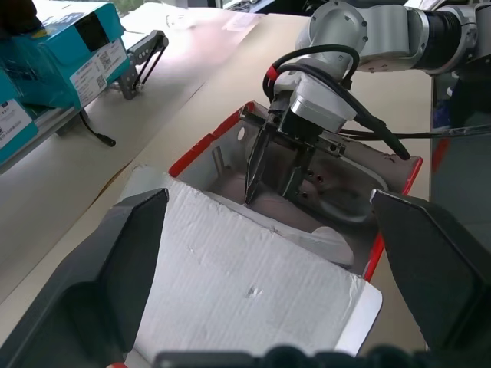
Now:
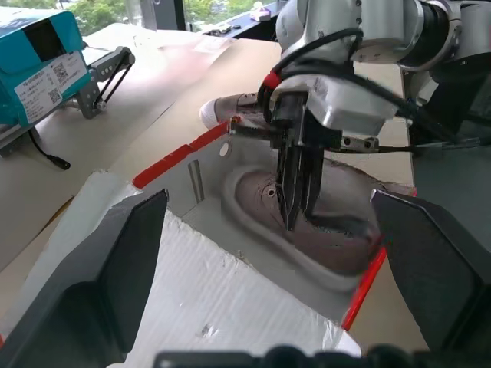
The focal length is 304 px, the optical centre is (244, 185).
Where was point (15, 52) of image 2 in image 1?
[69, 45]
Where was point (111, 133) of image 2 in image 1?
[149, 113]
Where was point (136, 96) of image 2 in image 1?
[170, 77]
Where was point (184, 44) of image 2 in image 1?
[213, 21]
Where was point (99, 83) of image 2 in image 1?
[137, 67]
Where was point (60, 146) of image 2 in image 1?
[105, 125]
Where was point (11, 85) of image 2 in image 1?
[67, 75]
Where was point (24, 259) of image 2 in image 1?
[85, 222]
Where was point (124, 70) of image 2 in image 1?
[159, 52]
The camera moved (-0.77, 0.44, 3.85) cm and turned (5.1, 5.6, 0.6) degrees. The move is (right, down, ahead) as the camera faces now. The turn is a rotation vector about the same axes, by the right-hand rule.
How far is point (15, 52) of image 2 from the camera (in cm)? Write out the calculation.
Same point in image 1: (69, 45)
Lens distortion: small
With the camera's turn undone = (69, 45) rotated by (-5.1, -5.6, -0.6) degrees = (33, 71)
Parallax in y = 71 - 52 = 19 px
Pixels from centre = 71 - 185 = -114 px
Depth = (focal length * move down - pixels from centre * move ahead) / parallax = (304 * 0.44 - (-114) * 3.85) / 19 = (133.76 - (-438.9)) / 19 = 572.66 / 19 = 30.1 cm
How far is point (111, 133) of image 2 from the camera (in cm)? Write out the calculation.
Same point in image 1: (149, 113)
Lens distortion: small
With the camera's turn undone = (149, 113) rotated by (-5.1, -5.6, -0.6) degrees = (117, 140)
Parallax in y = 140 - 133 = 7 px, too small to triangulate
Estimated depth ~ 43.1 cm
